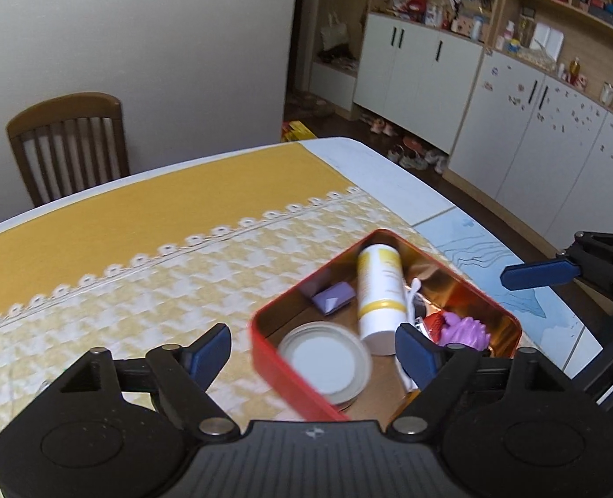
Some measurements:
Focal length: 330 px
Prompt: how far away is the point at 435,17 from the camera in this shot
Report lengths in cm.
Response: Approx. 188.2 cm

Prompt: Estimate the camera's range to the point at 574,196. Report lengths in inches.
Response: Approx. 53.8 in

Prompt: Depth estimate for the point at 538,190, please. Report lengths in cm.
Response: Approx. 155.1 cm

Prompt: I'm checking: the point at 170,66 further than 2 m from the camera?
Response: No

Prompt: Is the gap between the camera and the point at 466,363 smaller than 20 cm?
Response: Yes

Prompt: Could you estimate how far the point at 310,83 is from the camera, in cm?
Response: Approx. 287.6 cm

